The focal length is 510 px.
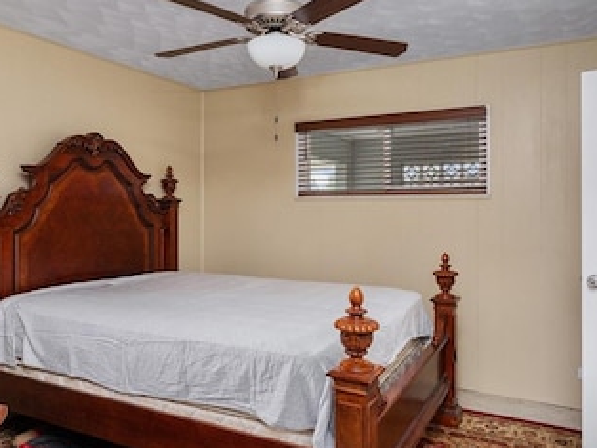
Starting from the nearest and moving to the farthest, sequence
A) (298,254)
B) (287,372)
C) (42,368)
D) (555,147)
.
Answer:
(287,372)
(42,368)
(555,147)
(298,254)

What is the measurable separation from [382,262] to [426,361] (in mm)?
1348

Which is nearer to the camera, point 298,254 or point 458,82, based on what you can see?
point 458,82

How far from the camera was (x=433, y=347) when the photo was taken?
115 inches

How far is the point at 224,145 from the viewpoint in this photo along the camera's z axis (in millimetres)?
4697

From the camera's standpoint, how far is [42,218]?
331 centimetres

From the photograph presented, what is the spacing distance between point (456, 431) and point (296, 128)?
8.45 ft

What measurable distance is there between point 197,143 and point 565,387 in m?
3.55

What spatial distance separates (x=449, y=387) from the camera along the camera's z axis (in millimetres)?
3219

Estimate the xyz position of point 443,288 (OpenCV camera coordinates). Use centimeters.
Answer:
(90, 40, 320)

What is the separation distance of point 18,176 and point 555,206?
357 centimetres

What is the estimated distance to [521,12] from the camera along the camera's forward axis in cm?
288

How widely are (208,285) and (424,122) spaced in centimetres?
199

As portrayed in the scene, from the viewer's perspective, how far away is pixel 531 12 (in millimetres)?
2872

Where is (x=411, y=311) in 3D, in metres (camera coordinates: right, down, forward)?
(0.62, 0.47, 2.81)

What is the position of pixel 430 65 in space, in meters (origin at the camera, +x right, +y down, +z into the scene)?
(0.98, -1.19, 3.77)

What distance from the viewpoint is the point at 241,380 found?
205 centimetres

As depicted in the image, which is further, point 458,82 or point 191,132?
point 191,132

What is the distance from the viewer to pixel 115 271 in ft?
12.6

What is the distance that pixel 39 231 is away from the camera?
329 cm

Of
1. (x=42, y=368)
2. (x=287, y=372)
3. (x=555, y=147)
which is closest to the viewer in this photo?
(x=287, y=372)

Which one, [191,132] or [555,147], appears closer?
[555,147]

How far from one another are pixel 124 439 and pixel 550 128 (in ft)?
10.3
